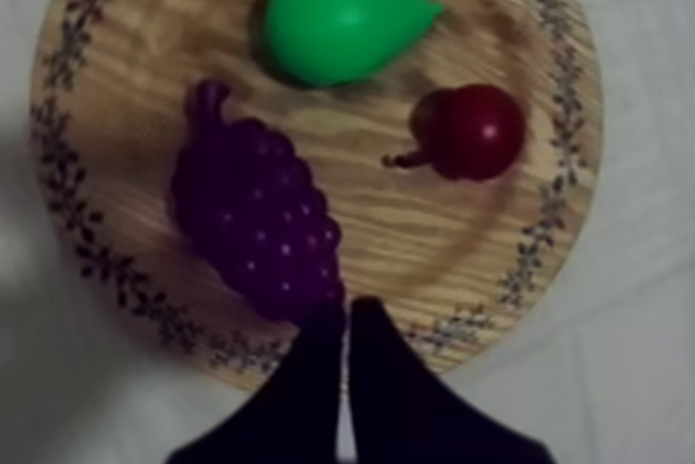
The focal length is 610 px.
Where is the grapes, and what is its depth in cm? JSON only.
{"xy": [259, 218], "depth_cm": 27.9}
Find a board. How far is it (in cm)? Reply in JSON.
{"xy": [431, 242], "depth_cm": 33.8}
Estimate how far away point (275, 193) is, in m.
0.278
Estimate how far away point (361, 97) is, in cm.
33.3
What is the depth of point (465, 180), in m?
0.342
